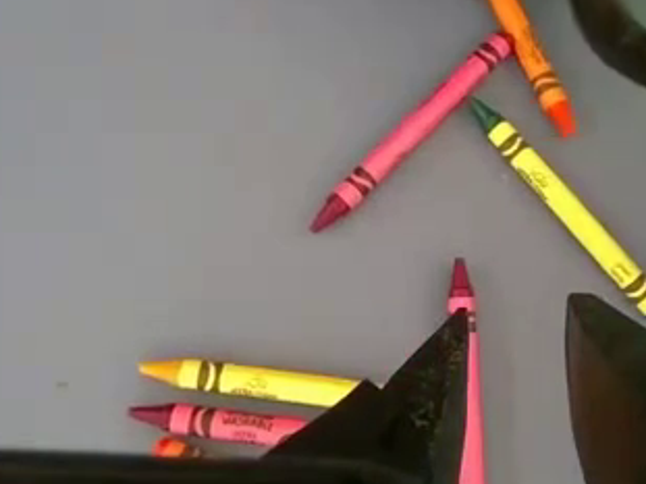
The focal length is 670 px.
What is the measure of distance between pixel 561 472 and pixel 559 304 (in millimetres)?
51

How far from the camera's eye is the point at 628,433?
7.0cm

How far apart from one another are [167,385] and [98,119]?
89 mm

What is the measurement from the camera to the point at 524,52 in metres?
0.217

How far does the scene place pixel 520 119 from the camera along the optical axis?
8.61 inches

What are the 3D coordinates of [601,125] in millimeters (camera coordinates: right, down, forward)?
(95, -40, 215)

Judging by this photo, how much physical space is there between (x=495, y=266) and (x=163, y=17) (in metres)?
0.140

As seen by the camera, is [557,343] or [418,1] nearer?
[557,343]

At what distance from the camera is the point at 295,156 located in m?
0.223

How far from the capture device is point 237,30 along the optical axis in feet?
0.768

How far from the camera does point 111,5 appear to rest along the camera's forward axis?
24.0 centimetres

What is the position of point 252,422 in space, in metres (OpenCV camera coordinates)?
(-0.019, 0.051, 0.200)

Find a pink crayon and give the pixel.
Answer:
[474,437]

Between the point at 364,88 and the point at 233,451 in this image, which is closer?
the point at 233,451

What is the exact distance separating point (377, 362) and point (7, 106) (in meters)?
0.145

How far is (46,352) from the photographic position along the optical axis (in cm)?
21.7

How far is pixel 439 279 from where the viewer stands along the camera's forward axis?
210mm
